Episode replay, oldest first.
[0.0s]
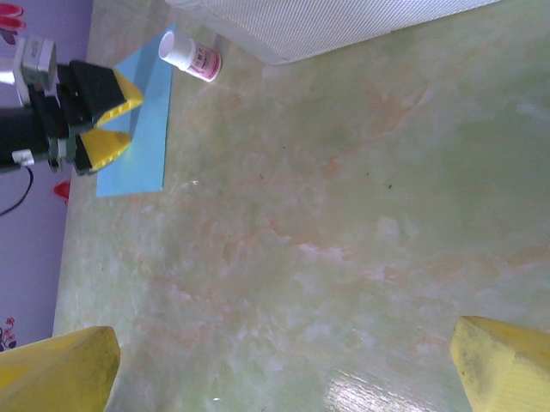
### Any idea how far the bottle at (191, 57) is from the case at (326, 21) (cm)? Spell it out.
fifteen centimetres

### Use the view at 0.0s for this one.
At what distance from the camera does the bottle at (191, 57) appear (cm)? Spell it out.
thirty centimetres

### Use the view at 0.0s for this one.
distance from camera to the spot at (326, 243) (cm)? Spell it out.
twenty-two centimetres

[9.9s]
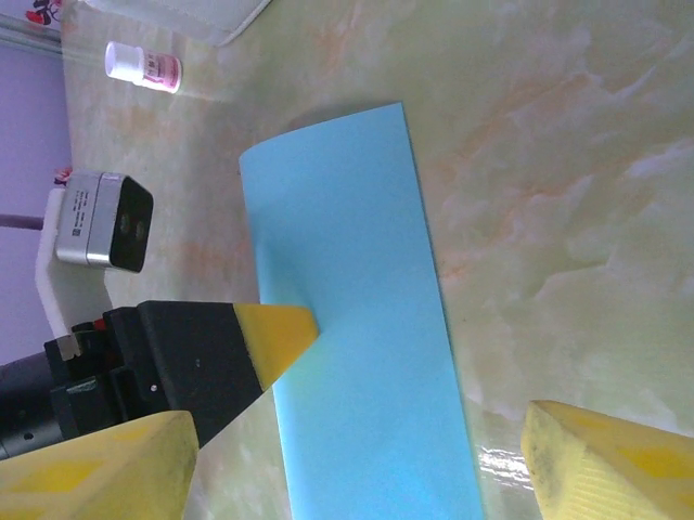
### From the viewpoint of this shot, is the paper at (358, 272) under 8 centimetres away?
no

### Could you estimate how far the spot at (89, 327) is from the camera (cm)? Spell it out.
eighteen centimetres

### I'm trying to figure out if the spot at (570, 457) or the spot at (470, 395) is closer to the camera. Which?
the spot at (570, 457)

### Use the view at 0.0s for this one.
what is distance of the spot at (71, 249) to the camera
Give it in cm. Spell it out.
fifty-six centimetres

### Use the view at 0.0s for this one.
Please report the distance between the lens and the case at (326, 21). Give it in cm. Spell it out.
nineteen centimetres

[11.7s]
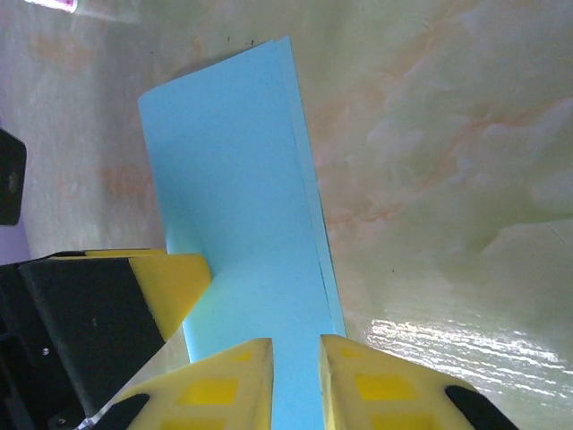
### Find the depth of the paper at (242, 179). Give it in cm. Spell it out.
sixteen centimetres

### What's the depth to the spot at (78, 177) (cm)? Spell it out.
thirty-four centimetres

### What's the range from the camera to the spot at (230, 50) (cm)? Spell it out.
sixteen centimetres

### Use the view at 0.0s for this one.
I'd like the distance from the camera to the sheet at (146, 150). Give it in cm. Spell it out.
forty-one centimetres

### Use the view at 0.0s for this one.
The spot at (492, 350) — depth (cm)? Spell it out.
eight centimetres

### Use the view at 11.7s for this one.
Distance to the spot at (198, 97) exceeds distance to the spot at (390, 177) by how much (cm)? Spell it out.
six centimetres

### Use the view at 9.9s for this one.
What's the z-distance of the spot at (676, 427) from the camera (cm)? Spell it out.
twelve centimetres

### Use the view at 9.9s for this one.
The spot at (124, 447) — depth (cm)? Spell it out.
seven centimetres

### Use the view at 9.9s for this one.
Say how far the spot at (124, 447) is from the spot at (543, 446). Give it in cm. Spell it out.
eight centimetres

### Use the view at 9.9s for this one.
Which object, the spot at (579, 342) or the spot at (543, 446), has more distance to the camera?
the spot at (579, 342)

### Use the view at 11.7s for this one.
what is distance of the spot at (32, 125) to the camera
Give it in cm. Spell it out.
forty-two centimetres

